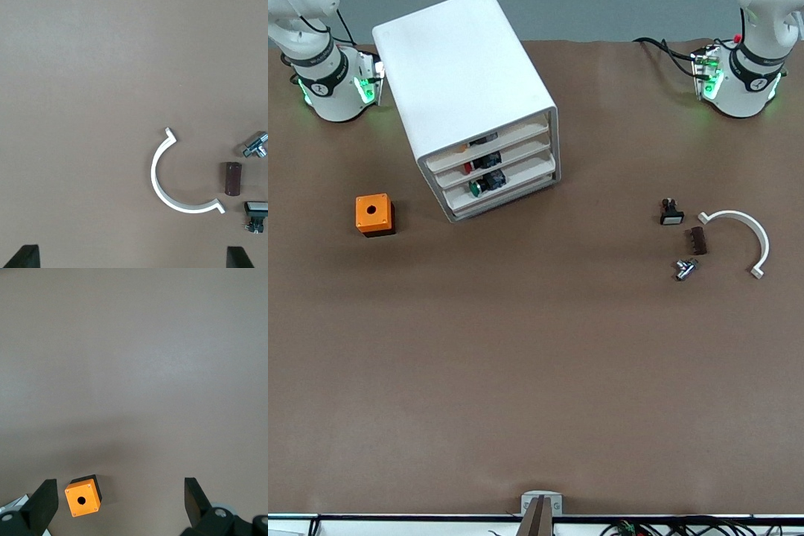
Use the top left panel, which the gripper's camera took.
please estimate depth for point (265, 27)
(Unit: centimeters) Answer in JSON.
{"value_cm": 55.2}

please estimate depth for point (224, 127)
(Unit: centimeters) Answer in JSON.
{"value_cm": 59.5}

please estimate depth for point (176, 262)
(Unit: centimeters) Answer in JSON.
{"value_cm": 66.5}

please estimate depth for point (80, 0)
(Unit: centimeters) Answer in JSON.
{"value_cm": 58.3}

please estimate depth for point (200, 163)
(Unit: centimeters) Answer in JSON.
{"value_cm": 61.5}

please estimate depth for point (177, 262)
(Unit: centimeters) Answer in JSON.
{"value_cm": 66.5}

